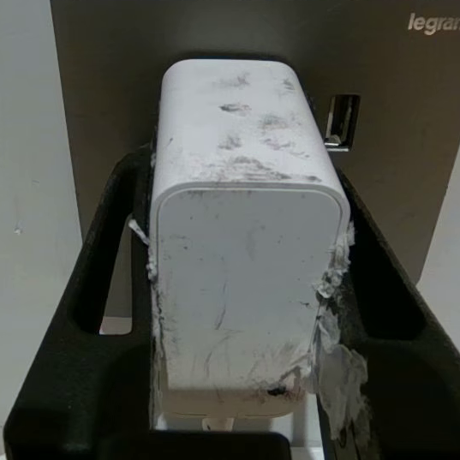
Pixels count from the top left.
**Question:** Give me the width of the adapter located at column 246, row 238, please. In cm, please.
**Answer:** 3.2

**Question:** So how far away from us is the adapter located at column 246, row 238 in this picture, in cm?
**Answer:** 8.9

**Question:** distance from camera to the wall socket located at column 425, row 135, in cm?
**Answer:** 12.5

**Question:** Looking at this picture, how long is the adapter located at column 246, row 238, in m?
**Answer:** 0.071

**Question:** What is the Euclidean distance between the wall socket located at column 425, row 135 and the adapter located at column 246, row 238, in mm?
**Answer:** 60

